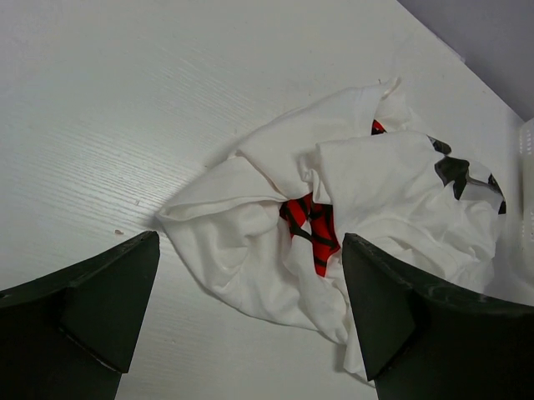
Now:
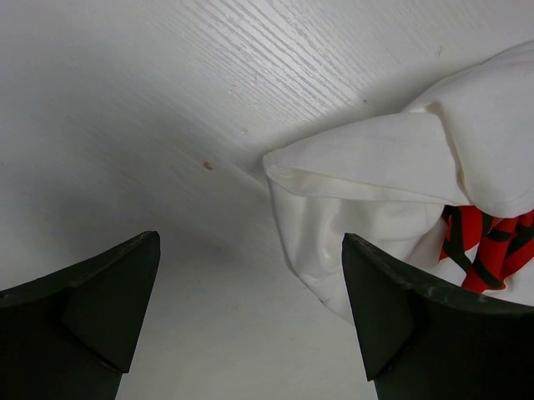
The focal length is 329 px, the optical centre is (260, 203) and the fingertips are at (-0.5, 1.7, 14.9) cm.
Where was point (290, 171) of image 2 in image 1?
[174, 208]
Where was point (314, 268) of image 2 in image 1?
[218, 276]
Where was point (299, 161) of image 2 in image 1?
[178, 201]
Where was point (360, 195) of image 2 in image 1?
[220, 208]
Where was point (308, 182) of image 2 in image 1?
[187, 212]
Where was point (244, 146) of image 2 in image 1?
[140, 213]
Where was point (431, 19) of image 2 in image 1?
[223, 117]
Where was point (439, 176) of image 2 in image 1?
[260, 185]
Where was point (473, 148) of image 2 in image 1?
[269, 166]
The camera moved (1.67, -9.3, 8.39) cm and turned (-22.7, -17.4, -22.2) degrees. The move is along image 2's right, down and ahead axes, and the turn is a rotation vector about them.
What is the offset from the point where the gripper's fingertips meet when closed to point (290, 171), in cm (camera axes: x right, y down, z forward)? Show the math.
Match in image 1: (174, 208)
Lens distortion: small
With the camera's turn undone = (174, 208) rotated by (22.7, 17.4, 22.2) degrees = (303, 59)
Disparity in y = 59 - 171 = -112 px
Pixels from centre = 59 - 203 = -144 px
Depth = (focal length * move down - pixels from centre * move ahead) / disparity = (329 * (-9.3) - (-144) * 8.39) / (-112) = (-3059.7 - (-1208.16)) / (-112) = -1851.54 / (-112) = 16.5 cm
Right of the camera = (x - centre x) * depth / focal length = (290 - 260) * 16.5 / 329 = 1.5 cm
Down from the camera = (y - centre y) * depth / focal length = (171 - 203) * 16.5 / 329 = -1.6 cm
Offset = (right, down, depth) - fingertips = (1.5, -1.6, 16.5) - (-0.5, 1.7, 14.9) = (2.0, -3.3, 1.6) cm
Between the fingers? no
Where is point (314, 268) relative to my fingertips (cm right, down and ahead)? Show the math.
Match in image 1: (218, 276)
Lens distortion: small
With the camera's turn undone = (218, 276) rotated by (22.7, 17.4, 22.2) degrees = (318, 144)
Disparity in y = 144 - 268 = -124 px
Pixels from centre = 144 - 203 = -59 px
Depth = (focal length * move down - pixels from centre * move ahead) / disparity = (329 * (-9.3) - (-59) * 8.39) / (-124) = (-3059.7 - (-495.01)) / (-124) = -2564.69 / (-124) = 20.7 cm
Right of the camera = (x - centre x) * depth / focal length = (314 - 260) * 20.7 / 329 = 3.4 cm
Down from the camera = (y - centre y) * depth / focal length = (268 - 203) * 20.7 / 329 = 4.1 cm
Offset = (right, down, depth) - fingertips = (3.4, 4.1, 20.7) - (-0.5, 1.7, 14.9) = (3.9, 2.4, 5.8) cm
Between the fingers? no
